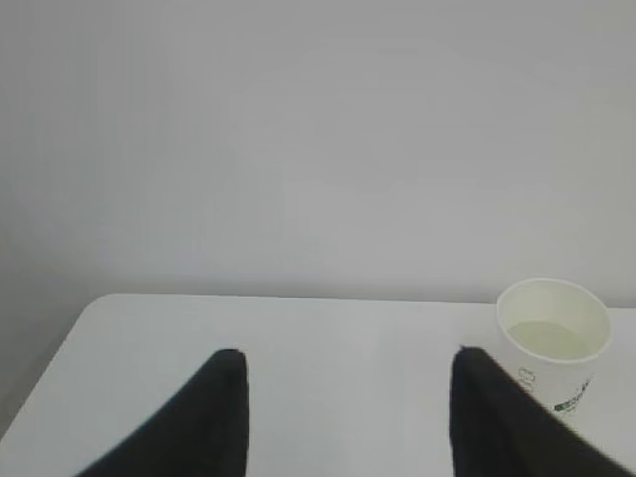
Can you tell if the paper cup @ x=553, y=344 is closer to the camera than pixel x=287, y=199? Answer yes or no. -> yes
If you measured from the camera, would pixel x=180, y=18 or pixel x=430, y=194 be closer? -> pixel x=180, y=18
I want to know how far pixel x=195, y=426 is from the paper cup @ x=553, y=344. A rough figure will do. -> approx. 42 cm
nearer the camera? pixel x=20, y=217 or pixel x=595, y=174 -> pixel x=595, y=174
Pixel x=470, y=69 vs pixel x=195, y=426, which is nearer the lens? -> pixel x=195, y=426
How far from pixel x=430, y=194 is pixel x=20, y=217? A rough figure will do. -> approx. 41 cm
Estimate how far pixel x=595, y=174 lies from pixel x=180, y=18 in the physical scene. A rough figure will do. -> approx. 38 cm
